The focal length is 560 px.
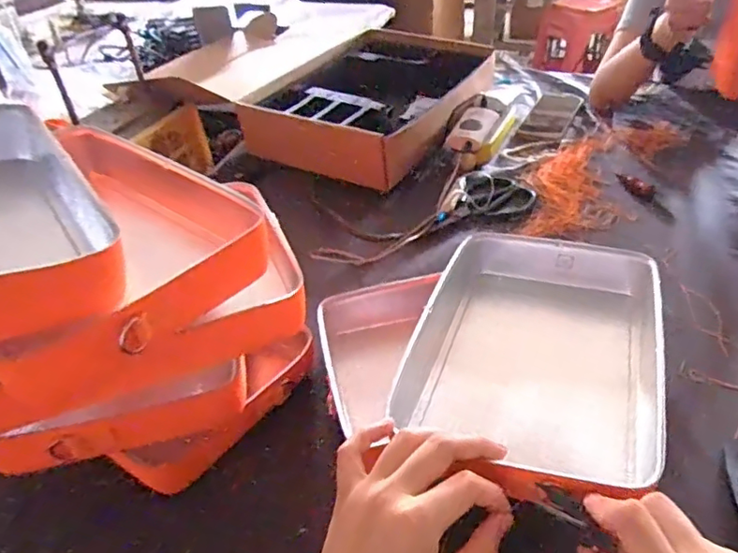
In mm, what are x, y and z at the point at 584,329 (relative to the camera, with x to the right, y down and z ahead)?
(199, 49, 498)

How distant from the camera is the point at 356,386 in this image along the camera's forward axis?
53.5 centimetres

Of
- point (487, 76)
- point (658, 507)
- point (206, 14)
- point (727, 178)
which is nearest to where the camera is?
point (658, 507)

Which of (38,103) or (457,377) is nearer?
(457,377)

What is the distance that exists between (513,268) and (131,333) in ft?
1.132

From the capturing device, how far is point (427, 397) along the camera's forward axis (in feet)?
1.464

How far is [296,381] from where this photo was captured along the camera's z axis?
0.509 meters

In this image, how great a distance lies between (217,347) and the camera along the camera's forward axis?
1.364 feet

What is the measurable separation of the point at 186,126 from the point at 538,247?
0.552 metres

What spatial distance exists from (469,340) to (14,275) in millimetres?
334

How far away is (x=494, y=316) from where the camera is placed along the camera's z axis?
1.710ft

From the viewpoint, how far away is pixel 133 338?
13.61 inches

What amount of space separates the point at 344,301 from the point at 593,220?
14.07 inches

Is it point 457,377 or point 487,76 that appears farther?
point 487,76

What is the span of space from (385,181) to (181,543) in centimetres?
48.3

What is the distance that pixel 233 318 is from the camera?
406 millimetres

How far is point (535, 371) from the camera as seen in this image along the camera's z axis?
1.530ft

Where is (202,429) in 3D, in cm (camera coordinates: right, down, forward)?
(-12.6, 11.9, 45.5)

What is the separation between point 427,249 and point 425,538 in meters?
0.434

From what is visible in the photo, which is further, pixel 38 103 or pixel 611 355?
pixel 38 103

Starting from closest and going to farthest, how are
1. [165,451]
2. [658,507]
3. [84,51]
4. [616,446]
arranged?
[658,507]
[616,446]
[165,451]
[84,51]

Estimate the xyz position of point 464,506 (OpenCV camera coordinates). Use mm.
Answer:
(53, 128, 308)

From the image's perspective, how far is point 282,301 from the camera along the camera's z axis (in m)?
0.420
